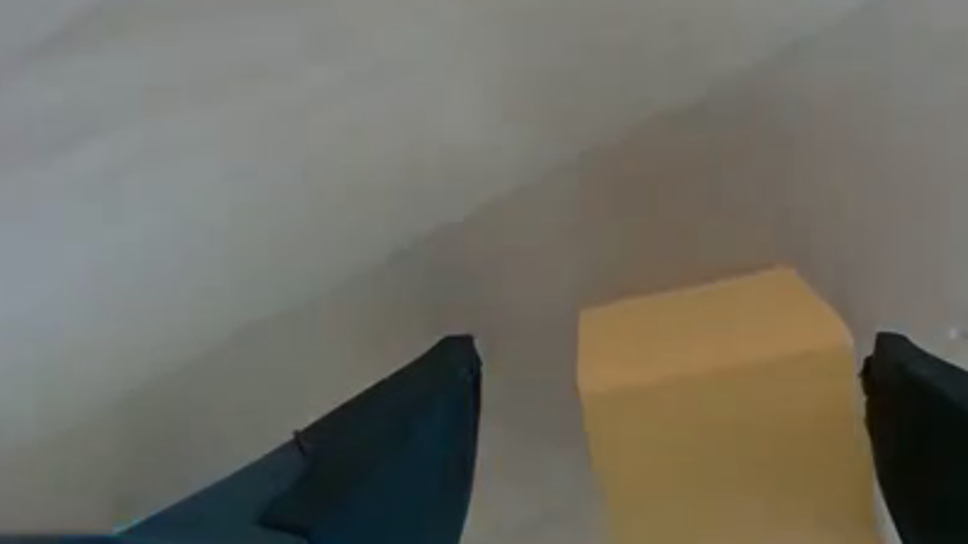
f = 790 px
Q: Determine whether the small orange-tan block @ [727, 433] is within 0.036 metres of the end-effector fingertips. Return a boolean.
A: true
